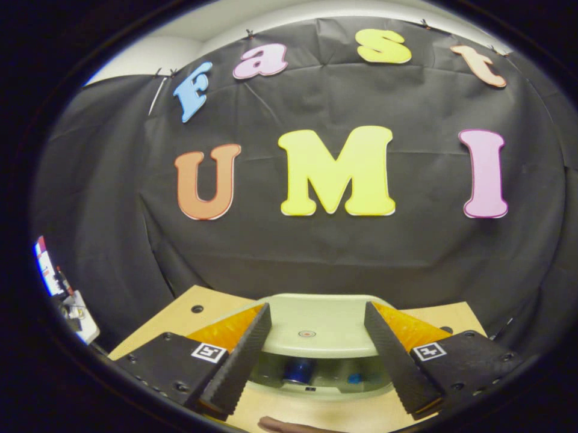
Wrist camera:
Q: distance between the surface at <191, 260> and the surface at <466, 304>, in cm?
about 116.1 centimeters
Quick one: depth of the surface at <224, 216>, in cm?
about 66.7 centimeters
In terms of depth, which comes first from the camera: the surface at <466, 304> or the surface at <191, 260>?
the surface at <466, 304>
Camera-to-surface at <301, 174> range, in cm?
about 57.7 centimeters
